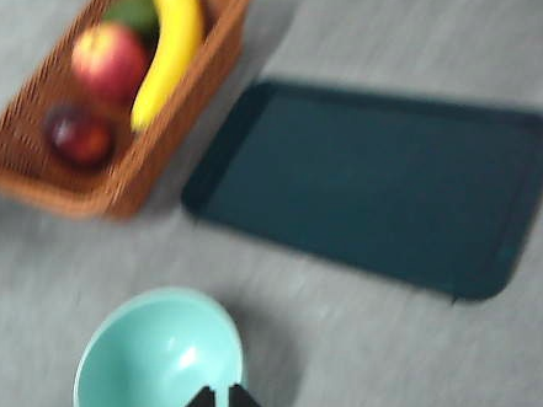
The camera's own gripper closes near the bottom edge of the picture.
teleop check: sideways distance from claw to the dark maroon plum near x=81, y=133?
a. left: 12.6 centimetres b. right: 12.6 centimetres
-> a
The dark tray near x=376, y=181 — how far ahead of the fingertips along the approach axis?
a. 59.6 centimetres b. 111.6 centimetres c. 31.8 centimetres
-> c
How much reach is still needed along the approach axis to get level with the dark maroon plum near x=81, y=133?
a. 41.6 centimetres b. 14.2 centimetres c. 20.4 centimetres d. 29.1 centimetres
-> a
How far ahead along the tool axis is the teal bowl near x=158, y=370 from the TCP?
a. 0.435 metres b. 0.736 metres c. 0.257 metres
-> c
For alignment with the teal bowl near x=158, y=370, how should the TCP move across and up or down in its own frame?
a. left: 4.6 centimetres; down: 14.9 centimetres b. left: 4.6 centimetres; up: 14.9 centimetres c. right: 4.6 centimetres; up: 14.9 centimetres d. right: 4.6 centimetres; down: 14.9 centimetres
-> a
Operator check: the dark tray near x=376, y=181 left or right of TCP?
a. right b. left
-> a
